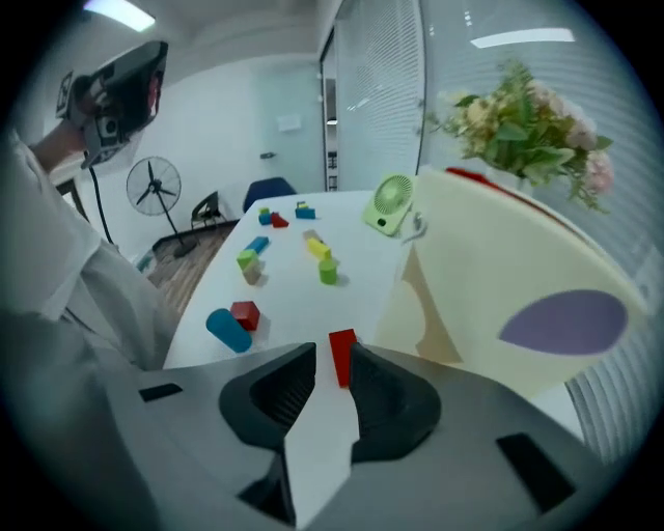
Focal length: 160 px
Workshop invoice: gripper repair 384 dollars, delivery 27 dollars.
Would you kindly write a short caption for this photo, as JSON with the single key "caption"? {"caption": "A gripper reaches towards colourful toy blocks scattered on a white table"}
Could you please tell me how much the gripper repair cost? 384 dollars
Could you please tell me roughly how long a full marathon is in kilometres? About 42.2 kilometres
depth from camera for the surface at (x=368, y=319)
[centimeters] 20.7
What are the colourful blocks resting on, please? They are resting on a white table in an indoor room.
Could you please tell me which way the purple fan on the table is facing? The small fan on the table is actually green, and it faces towards the blocks and the camera.
